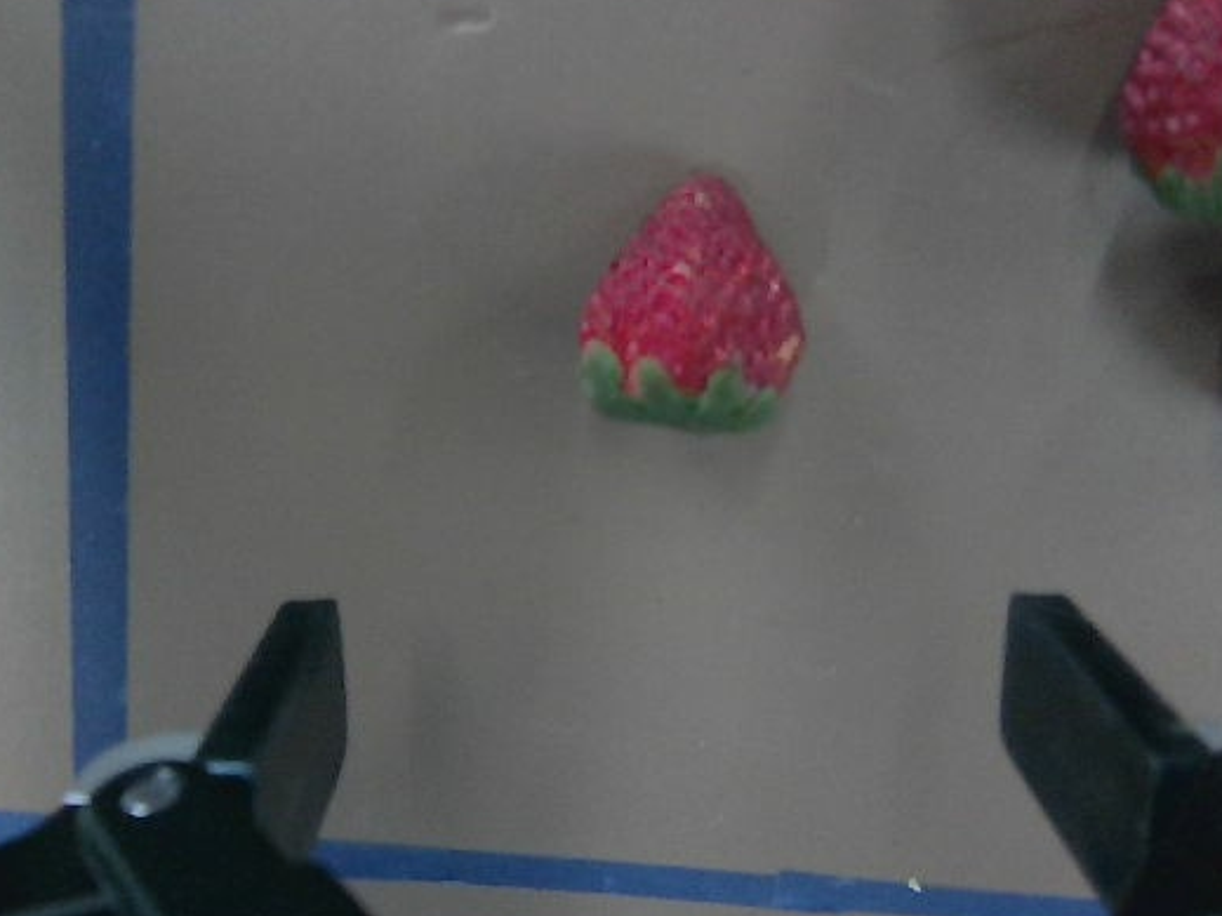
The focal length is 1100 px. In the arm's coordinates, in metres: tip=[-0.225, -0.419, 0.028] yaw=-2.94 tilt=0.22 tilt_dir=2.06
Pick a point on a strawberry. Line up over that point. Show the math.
Strawberry: pixel (691, 337)
Where the gripper would land: (649, 500)
Offset right in the image ≈ 0.003 m
Offset up in the image ≈ 0.042 m
Image right, in the arm's axes = (cos(yaw), sin(yaw)) = (cos(-2.94), sin(-2.94)) = (-0.980, -0.200)
Image up, in the arm's axes = (-sin(yaw), cos(yaw)) = (0.200, -0.980)
Move = offset right * image right + offset up * image up = 0.003 * (-0.980, -0.200) + 0.042 * (0.200, -0.980) = (0.005, -0.042) m
Goal = tip + move = (-0.225, -0.419) + (0.005, -0.042) = (-0.220, -0.461) m
Distance to move = sqrt(0.005^2 + (-0.042)^2) = 0.042 m
Lined up already (within 0.02 m)? 0.042 >= 0.02, so no
